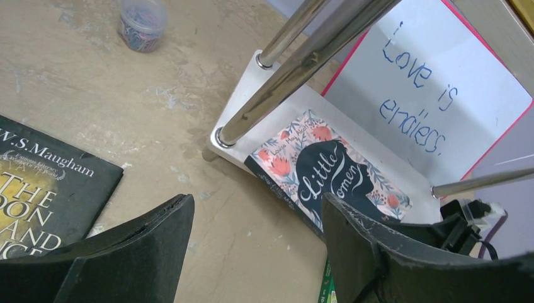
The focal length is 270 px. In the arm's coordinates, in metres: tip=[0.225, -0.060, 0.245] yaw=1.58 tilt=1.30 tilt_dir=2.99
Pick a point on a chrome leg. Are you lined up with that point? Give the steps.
Chrome leg: pixel (356, 14)
Where the gripper would land, going straight down: (164, 242)
Offset right in the picture ≈ 0.039 m
Offset up in the picture ≈ 0.113 m
Picture right, in the arm's axes = (cos(yaw), sin(yaw)) = (cos(1.58), sin(1.58)) = (-0.009, 1.000)
Picture up, in the arm's axes = (-sin(yaw), cos(yaw)) = (-1.000, -0.009)
Move = offset right * picture right + offset up * picture up = 0.039 * (-0.009, 1.000) + 0.113 * (-1.000, -0.009) = (-0.113, 0.038) m
Goal = tip + move = (0.225, -0.060) + (-0.113, 0.038) = (0.112, -0.022) m
Length of the move = sqrt((-0.113)^2 + 0.038^2) = 0.119 m
Lined up (within 0.02 m)? 0.119 >= 0.02, so no
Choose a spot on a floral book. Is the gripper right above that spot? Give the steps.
Floral book: pixel (306, 163)
Where the gripper would land, going straight down: (164, 242)
Offset right in the picture ≈ 0.144 m
Offset up in the picture ≈ 0.099 m
Picture right, in the arm's axes = (cos(yaw), sin(yaw)) = (cos(1.58), sin(1.58)) = (-0.009, 1.000)
Picture up, in the arm's axes = (-sin(yaw), cos(yaw)) = (-1.000, -0.009)
Move = offset right * picture right + offset up * picture up = 0.144 * (-0.009, 1.000) + 0.099 * (-1.000, -0.009) = (-0.100, 0.143) m
Goal = tip + move = (0.225, -0.060) + (-0.100, 0.143) = (0.125, 0.083) m
Length of the move = sqrt((-0.100)^2 + 0.143^2) = 0.174 m
Lined up (within 0.02 m)? 0.174 >= 0.02, so no
